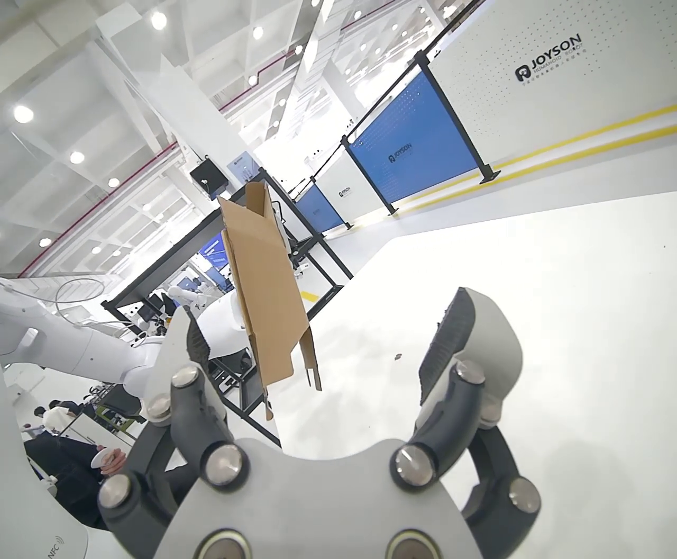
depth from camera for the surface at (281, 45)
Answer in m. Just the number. 4.43
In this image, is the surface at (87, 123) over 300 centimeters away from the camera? yes
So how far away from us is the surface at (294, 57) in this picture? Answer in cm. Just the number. 490
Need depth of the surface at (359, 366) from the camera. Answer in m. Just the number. 0.46
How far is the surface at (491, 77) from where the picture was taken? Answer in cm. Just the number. 158
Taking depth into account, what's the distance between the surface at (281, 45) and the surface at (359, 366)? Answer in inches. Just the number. 240
